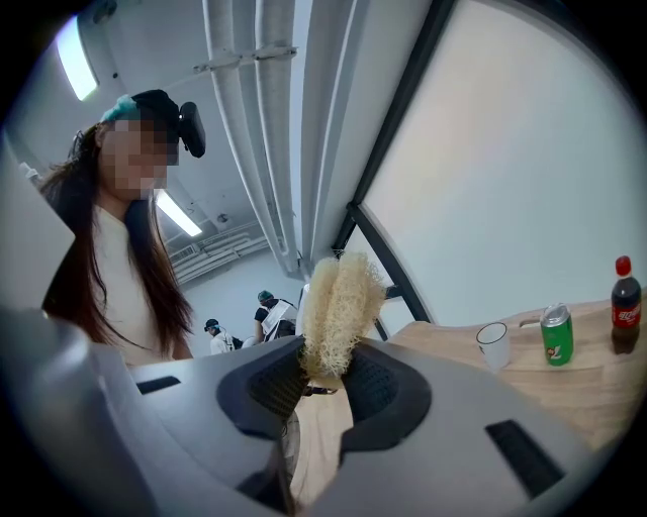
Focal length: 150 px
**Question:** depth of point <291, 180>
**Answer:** approximately 42 inches

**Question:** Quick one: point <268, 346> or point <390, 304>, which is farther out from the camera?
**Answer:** point <390, 304>

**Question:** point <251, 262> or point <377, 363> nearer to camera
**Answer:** point <377, 363>

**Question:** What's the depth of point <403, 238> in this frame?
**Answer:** approximately 41 inches

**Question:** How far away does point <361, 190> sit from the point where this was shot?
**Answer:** approximately 46 inches

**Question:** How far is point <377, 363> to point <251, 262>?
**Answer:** approximately 128 inches

